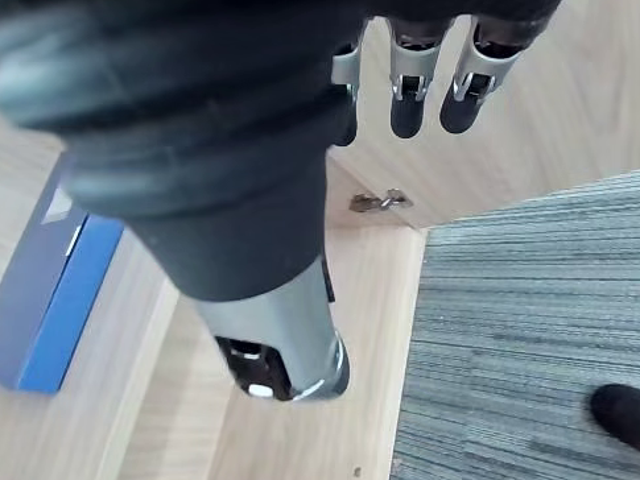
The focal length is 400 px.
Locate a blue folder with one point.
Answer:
(48, 288)

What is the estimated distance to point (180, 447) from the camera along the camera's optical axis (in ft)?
2.12

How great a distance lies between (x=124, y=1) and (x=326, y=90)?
1.14 inches

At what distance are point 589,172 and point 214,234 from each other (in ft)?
2.03

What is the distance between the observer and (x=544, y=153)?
0.50m

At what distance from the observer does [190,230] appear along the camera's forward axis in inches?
2.82

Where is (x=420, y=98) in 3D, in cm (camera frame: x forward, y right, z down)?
(15.2, 4.0, -5.6)

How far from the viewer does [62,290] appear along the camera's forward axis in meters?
0.42

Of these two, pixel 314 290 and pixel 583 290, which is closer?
pixel 314 290

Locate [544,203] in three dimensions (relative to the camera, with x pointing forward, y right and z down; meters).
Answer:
(0.636, 0.375, -0.060)

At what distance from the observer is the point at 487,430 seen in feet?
1.89

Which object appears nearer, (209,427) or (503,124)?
(503,124)

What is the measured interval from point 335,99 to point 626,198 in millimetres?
678

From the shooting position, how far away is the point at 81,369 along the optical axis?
1.370ft

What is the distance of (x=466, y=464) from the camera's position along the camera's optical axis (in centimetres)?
57.8

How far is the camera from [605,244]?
56.1cm

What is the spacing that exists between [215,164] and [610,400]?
2.017 ft
